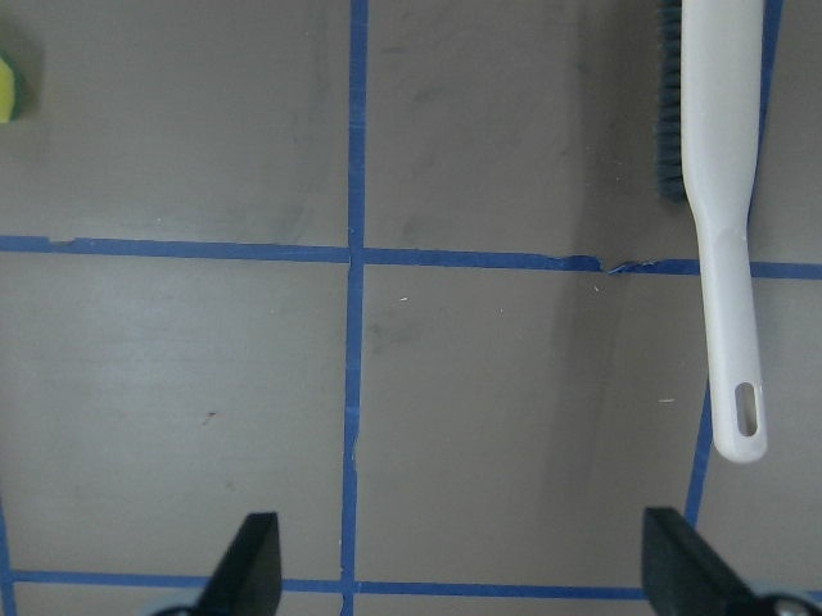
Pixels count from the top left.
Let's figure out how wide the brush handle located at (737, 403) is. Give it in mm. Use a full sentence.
The width across the brush handle located at (737, 403) works out to 26 millimetres.

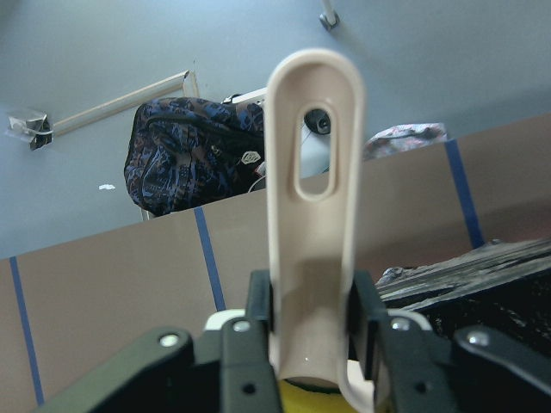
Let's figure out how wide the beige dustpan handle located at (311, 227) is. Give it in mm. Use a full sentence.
The width across the beige dustpan handle located at (311, 227) works out to 30 millimetres.

